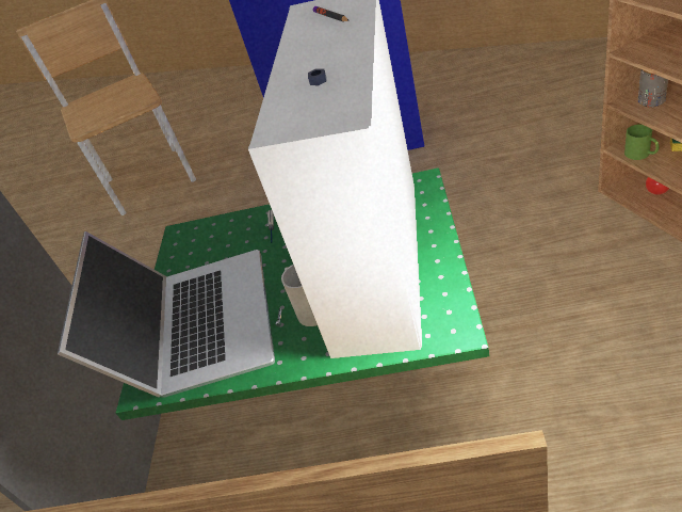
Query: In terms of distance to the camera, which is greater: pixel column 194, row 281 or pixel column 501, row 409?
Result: pixel column 501, row 409
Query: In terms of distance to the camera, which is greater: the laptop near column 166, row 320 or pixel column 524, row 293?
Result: pixel column 524, row 293
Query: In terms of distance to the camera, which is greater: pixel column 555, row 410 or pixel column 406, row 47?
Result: pixel column 406, row 47
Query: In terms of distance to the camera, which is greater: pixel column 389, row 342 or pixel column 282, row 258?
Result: pixel column 282, row 258
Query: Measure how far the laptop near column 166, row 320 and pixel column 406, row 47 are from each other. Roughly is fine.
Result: 1.7 meters
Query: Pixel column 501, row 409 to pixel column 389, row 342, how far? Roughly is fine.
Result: 0.9 meters
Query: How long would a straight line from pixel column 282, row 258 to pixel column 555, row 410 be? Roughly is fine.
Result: 0.9 meters
